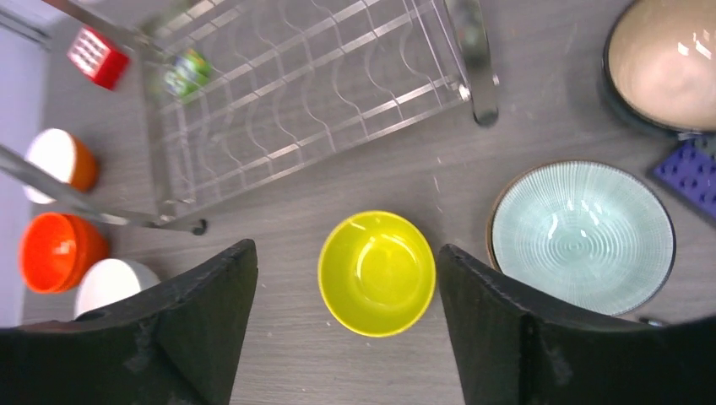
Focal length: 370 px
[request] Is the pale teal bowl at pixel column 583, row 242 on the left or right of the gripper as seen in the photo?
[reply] Easy: right.
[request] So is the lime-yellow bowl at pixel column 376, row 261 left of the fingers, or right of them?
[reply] From what I can see, right.
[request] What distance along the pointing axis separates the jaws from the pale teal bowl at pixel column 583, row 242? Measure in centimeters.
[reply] Close to 8.1 centimeters.
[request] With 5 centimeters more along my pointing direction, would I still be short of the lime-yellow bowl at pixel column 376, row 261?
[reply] yes
